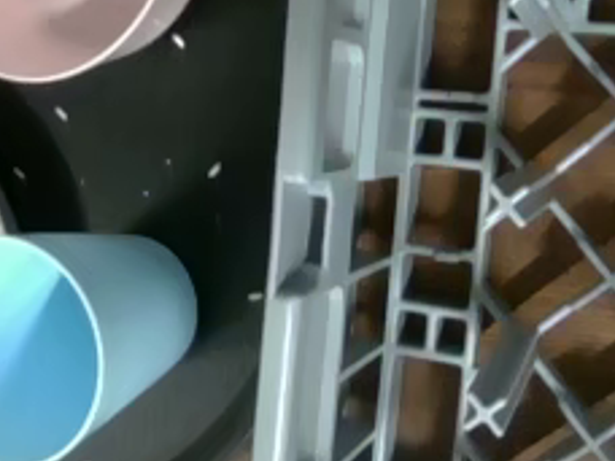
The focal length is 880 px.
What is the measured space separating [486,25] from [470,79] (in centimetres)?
1.9

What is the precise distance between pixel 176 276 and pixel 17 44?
0.11 metres

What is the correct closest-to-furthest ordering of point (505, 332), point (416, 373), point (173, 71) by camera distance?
point (505, 332) < point (416, 373) < point (173, 71)

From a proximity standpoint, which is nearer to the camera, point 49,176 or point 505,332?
point 505,332

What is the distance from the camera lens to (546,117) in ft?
0.98

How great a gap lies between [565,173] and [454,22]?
6.5 cm

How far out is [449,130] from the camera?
11.82 inches

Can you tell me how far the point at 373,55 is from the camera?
0.860 feet

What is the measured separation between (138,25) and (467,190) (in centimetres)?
12.8

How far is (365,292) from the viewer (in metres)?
0.32

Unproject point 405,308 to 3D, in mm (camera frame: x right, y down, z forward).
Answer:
(35, 27, 311)

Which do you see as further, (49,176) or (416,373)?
(49,176)

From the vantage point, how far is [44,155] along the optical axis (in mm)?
375

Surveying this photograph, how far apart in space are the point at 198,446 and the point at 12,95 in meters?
0.17

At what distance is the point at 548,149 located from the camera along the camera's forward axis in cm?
30.0

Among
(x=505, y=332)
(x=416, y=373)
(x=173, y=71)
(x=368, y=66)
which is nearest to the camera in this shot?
(x=368, y=66)

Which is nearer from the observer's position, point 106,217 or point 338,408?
point 338,408

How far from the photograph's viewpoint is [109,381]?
0.913 ft

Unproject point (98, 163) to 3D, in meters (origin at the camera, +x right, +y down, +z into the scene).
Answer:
(-0.088, -0.029, 0.366)

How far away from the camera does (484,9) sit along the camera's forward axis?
30.0 centimetres

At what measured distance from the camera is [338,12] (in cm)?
23.6

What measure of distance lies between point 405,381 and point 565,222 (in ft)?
0.27

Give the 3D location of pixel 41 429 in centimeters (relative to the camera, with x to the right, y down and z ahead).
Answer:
(-9.0, 6.7, 30.1)
